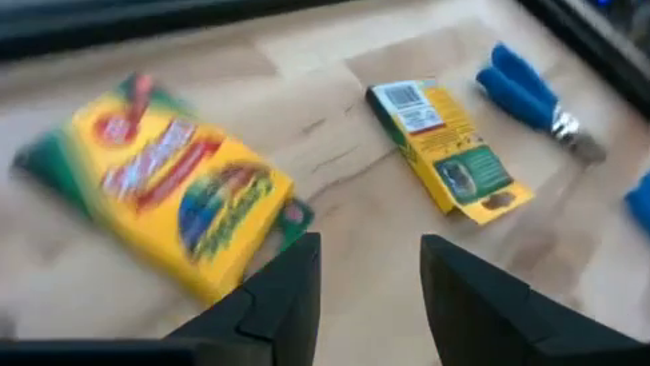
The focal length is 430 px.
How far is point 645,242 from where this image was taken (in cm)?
34.4

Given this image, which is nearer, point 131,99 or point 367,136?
point 131,99

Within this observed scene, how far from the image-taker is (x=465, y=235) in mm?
265

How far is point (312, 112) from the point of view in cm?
26.9

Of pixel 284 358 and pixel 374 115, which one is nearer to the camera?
pixel 284 358

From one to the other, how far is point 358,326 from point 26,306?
133mm

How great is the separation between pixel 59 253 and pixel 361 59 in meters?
0.233

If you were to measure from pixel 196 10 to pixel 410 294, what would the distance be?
205 mm

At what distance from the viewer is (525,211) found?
303mm

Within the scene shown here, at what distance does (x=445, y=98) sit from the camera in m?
0.317

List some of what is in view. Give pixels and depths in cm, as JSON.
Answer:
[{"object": "yellow-green crayon box", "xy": [170, 199], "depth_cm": 18.8}]

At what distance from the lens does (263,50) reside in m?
0.282

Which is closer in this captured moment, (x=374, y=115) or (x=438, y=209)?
(x=438, y=209)

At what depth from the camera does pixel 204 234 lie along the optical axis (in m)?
0.186

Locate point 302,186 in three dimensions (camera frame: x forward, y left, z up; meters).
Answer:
(0.235, 0.012, -0.002)

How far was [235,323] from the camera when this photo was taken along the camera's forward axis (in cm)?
6.3

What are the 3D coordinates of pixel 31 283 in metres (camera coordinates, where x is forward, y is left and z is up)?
(0.160, 0.108, -0.037)

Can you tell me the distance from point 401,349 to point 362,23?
25.3 centimetres
